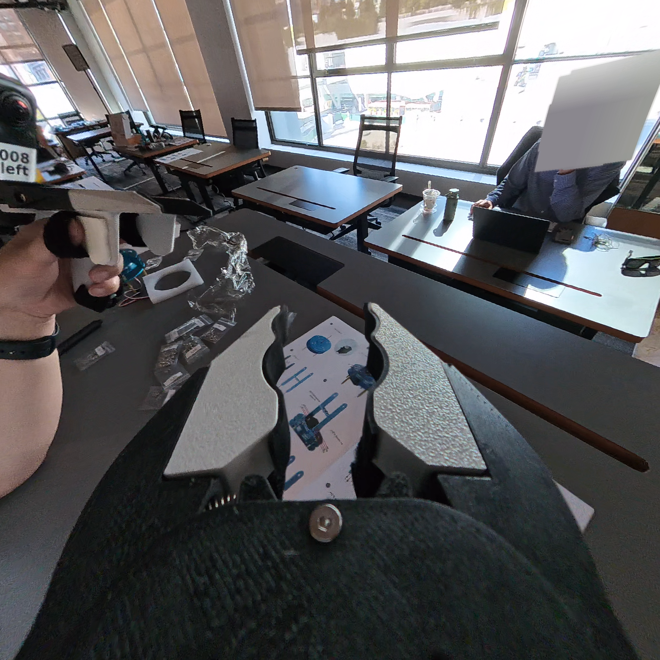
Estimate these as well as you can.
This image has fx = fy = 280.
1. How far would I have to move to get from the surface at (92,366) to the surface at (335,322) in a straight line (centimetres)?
distance from the surface at (92,366) to the surface at (335,322) is roughly 44.5 centimetres
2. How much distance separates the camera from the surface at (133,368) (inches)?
The camera sees the surface at (133,368) at a depth of 19.1 inches.
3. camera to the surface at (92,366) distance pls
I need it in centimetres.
In this image, the depth of the surface at (92,366) is roughly 49.8 centimetres.
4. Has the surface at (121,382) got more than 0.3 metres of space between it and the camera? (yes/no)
yes
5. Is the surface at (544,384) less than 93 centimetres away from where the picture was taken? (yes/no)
yes
